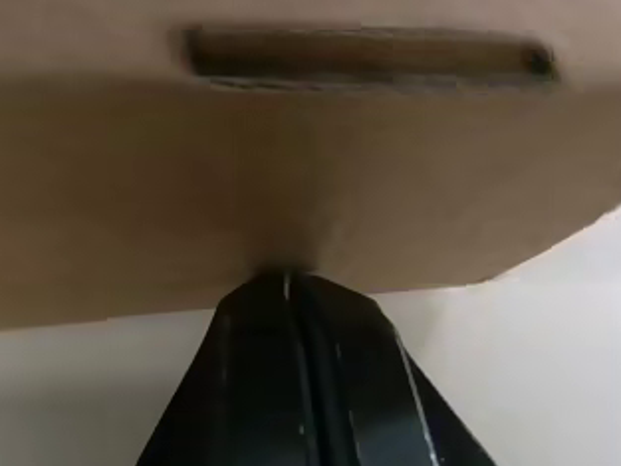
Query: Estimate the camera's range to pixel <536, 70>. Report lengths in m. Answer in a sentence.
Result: From where the picture was taken, pixel <536, 70> is about 0.074 m away.
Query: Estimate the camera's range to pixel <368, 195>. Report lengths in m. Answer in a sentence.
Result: From where the picture was taken, pixel <368, 195> is about 0.083 m away.
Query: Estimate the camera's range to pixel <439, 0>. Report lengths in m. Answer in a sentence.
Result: From where the picture was taken, pixel <439, 0> is about 0.069 m away.
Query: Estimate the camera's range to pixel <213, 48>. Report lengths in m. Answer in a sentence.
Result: From where the picture was taken, pixel <213, 48> is about 0.060 m away.
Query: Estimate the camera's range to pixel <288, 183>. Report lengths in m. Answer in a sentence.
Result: From where the picture was taken, pixel <288, 183> is about 0.076 m away.
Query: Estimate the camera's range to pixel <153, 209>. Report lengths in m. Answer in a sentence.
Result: From where the picture was taken, pixel <153, 209> is about 0.074 m away.
